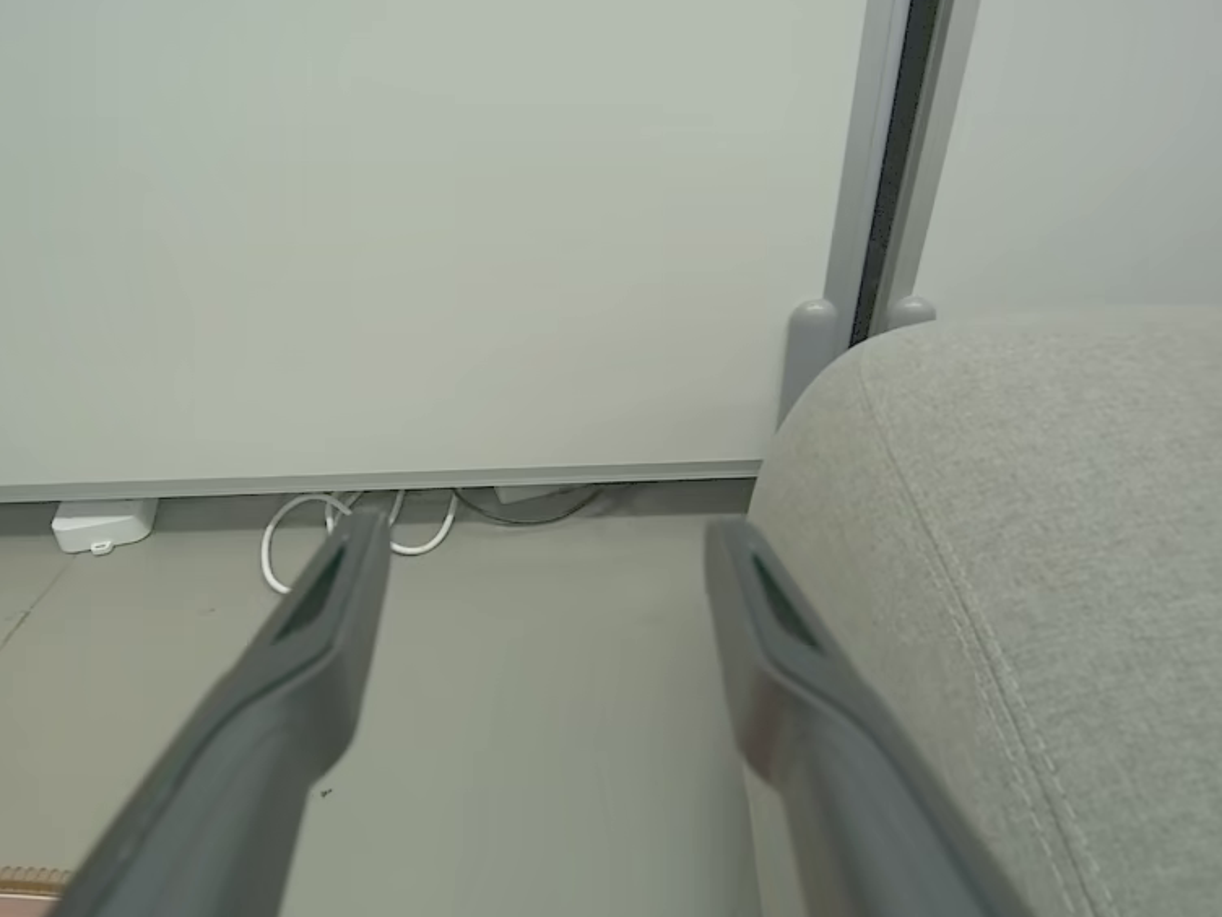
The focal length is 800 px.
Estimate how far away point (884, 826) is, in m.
0.06
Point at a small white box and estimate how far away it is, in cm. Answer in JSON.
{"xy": [93, 524], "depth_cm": 81.7}
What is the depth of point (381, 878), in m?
0.53
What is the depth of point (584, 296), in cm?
65.9
